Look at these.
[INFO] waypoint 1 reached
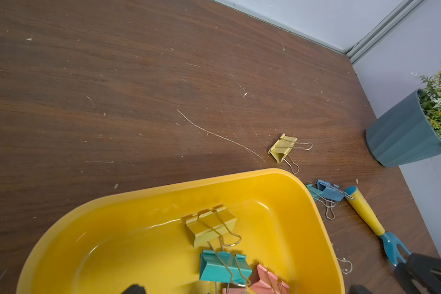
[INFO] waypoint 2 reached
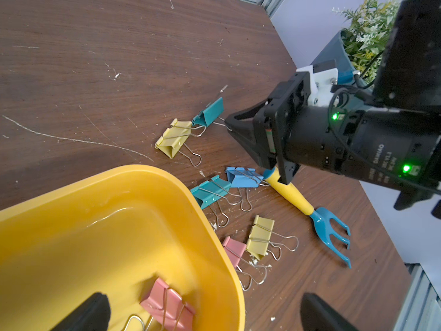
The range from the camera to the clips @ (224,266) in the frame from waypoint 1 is 8.3 inches.
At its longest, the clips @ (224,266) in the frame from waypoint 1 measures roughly 2.2 inches.
